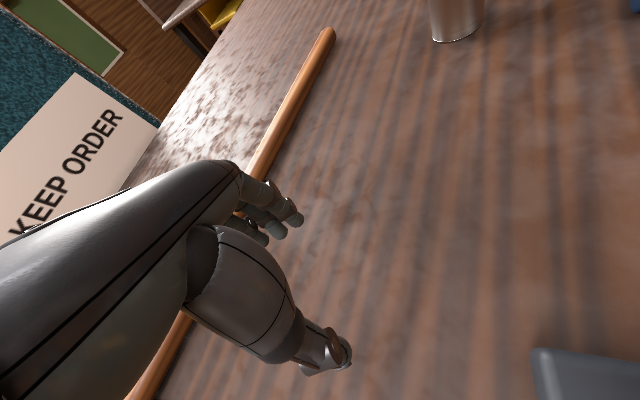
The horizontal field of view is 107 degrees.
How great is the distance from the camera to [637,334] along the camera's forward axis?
0.17 metres

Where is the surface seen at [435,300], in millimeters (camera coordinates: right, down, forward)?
(117, 102, 241)

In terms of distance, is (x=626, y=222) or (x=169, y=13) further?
(x=169, y=13)

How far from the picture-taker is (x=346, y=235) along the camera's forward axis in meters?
0.32

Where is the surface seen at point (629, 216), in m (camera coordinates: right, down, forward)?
(0.263, 0.014, 0.202)

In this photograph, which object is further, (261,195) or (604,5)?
(604,5)

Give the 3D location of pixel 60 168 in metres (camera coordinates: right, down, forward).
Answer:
(-0.771, -0.094, 0.705)

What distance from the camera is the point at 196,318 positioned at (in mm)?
83

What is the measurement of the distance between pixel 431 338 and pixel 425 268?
66 mm

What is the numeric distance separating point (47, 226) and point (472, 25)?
522 millimetres

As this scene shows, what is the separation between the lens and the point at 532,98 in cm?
28.8

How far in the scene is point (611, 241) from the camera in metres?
0.20

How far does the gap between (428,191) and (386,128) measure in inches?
5.30

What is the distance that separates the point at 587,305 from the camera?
0.624ft

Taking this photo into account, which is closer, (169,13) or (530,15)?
(530,15)

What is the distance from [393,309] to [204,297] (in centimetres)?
22.9

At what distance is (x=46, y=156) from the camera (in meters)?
0.68

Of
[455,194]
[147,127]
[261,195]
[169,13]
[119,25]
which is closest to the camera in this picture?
[261,195]

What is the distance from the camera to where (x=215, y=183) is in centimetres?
10.6

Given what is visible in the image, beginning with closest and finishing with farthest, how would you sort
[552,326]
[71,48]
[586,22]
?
[552,326] < [586,22] < [71,48]

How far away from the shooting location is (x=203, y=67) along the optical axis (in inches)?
41.85

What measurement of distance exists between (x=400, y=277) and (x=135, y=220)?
0.848ft

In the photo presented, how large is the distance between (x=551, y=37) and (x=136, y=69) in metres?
4.42
